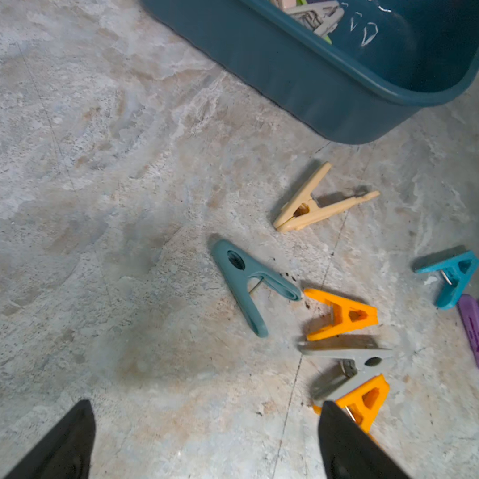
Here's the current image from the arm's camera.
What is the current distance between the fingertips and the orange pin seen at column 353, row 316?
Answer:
135 mm
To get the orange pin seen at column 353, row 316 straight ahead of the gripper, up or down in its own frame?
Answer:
down
